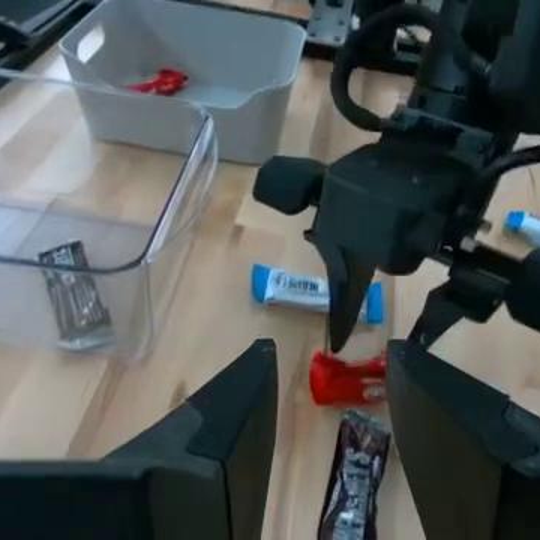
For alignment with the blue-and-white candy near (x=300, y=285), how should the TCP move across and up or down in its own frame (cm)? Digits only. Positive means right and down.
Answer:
-0.3, 6.9
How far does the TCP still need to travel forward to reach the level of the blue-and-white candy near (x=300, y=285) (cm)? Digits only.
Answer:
22.2
